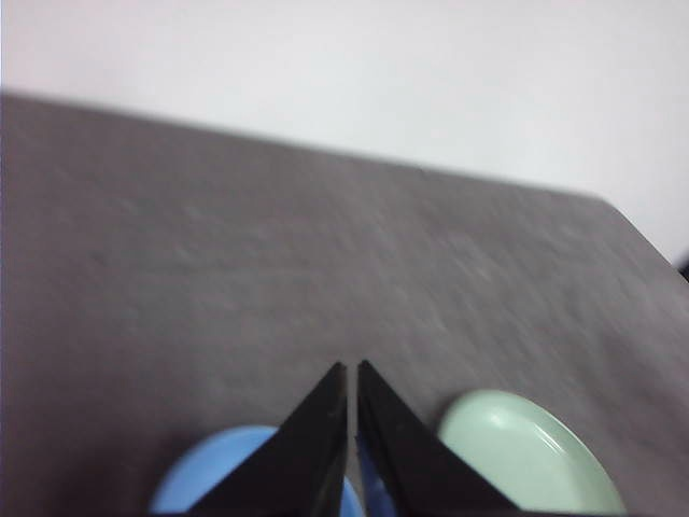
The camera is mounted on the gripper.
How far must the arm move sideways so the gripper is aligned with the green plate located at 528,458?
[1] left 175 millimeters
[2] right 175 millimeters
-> 2
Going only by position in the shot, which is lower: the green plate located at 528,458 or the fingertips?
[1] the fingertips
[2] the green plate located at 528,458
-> 2
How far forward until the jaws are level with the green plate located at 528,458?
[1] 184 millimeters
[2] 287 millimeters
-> 2
